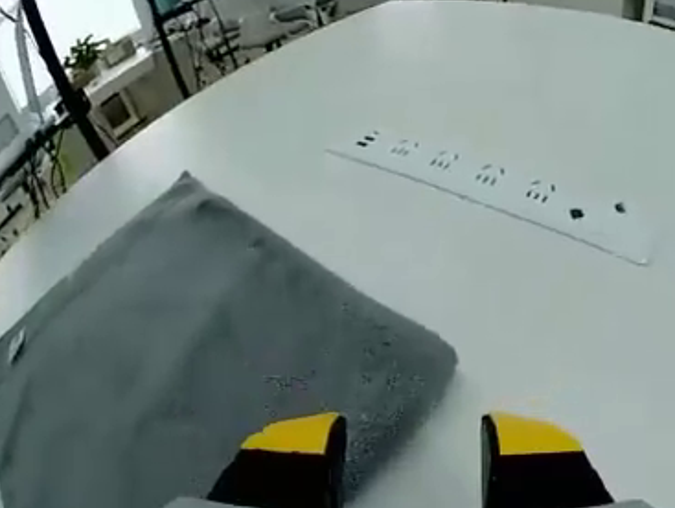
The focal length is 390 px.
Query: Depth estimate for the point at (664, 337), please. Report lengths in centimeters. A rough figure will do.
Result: Its depth is about 15 centimeters.
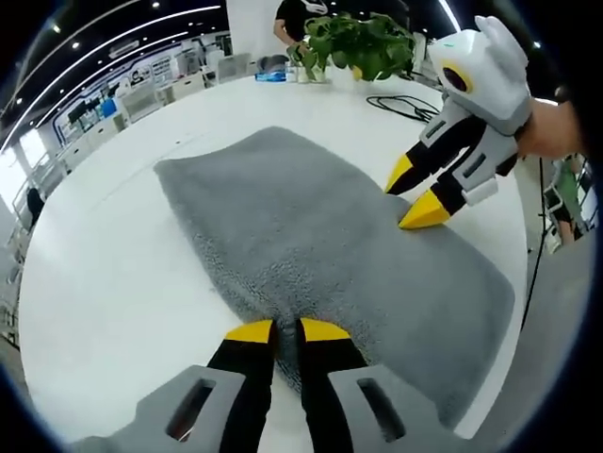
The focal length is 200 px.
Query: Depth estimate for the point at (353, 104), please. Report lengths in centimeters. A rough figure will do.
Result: Its depth is about 41 centimeters.
